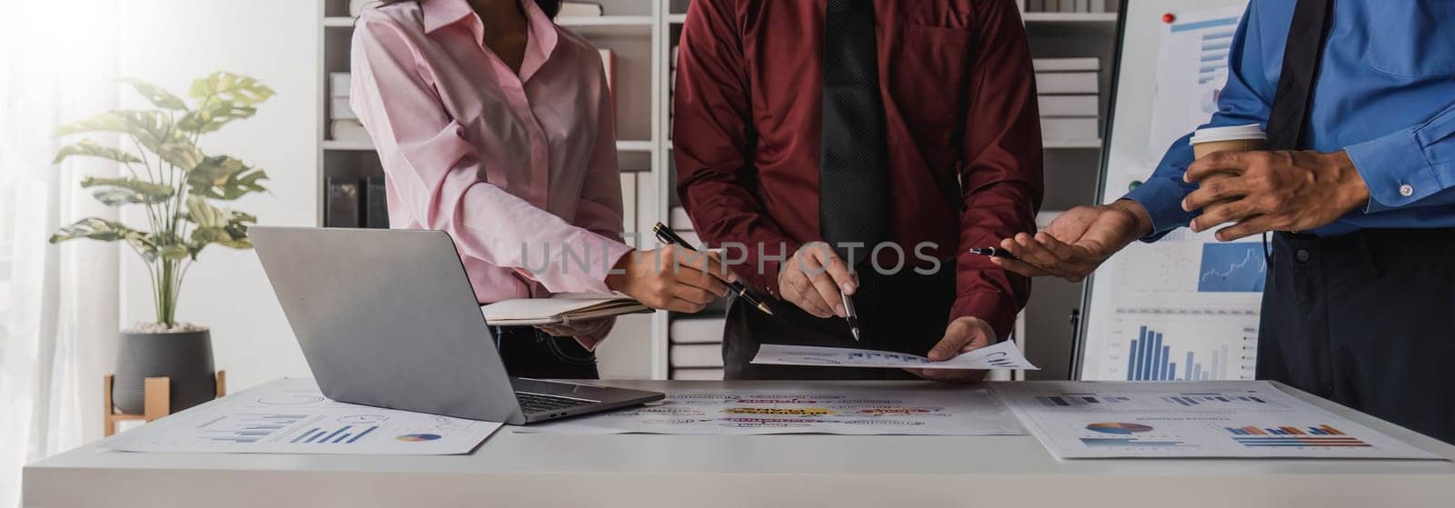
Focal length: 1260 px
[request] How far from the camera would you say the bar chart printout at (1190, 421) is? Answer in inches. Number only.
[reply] 48.8
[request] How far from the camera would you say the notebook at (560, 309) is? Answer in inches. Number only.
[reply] 49.5
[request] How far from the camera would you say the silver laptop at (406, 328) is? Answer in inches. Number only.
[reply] 48.7
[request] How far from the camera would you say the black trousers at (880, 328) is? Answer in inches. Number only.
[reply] 75.6
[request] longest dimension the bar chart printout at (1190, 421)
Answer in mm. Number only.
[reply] 432
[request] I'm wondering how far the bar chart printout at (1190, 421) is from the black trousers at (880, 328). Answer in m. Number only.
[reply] 0.716
